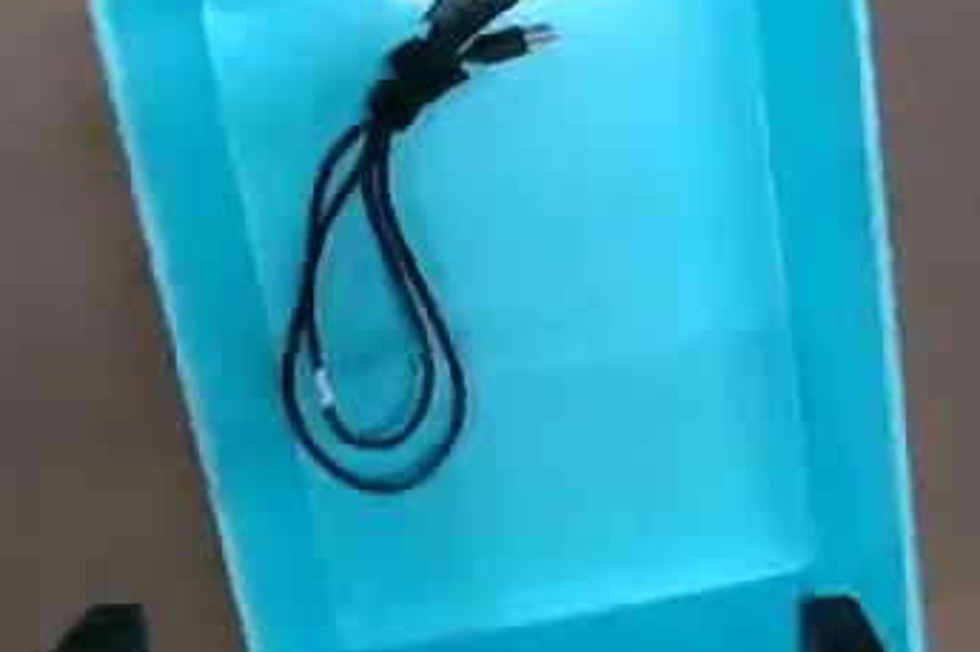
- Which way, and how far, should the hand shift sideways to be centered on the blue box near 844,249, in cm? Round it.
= right by 12
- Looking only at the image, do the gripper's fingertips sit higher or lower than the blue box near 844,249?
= lower
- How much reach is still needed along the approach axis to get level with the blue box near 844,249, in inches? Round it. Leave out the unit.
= 10
